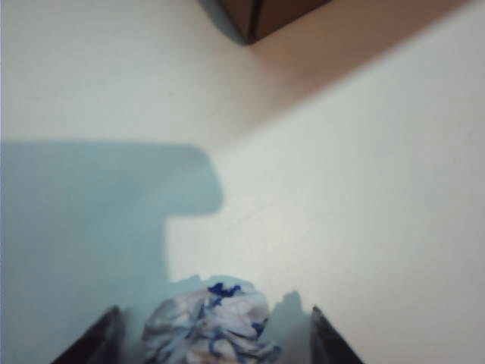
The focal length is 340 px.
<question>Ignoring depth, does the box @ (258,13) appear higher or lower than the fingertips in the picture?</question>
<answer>Higher</answer>
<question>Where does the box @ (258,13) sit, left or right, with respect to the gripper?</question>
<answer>Right</answer>
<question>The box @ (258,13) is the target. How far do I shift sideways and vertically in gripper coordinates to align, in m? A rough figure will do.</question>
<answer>0.01 meters to the right; 0.07 meters up</answer>
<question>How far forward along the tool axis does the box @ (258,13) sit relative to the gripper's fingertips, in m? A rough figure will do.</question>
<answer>0.06 meters</answer>
